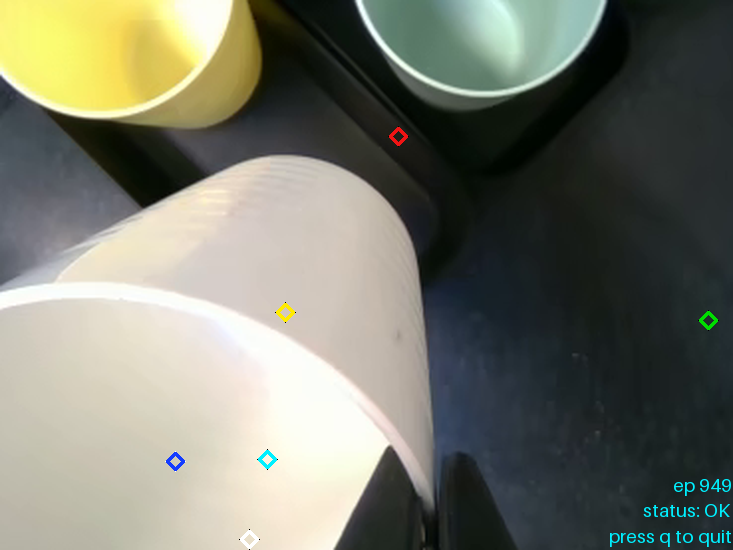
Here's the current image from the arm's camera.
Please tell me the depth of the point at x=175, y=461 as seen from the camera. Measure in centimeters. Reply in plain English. It's roughly 12.2cm from the lens.
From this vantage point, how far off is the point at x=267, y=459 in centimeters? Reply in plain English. I'd say 12.9cm.
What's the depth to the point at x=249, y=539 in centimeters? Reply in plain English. That's 11.7cm.
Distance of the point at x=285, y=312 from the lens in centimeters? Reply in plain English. Its depth is about 7.4cm.
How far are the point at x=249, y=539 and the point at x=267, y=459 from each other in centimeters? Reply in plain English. I get 1.6cm.
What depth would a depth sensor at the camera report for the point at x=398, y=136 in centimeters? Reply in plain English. Roughly 26.6cm.
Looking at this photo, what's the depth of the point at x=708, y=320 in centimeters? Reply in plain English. Estimated at 26.1cm.
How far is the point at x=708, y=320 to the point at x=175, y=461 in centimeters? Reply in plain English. I get 22.6cm.
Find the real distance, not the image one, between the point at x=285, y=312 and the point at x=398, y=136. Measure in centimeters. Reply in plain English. About 20.3cm apart.
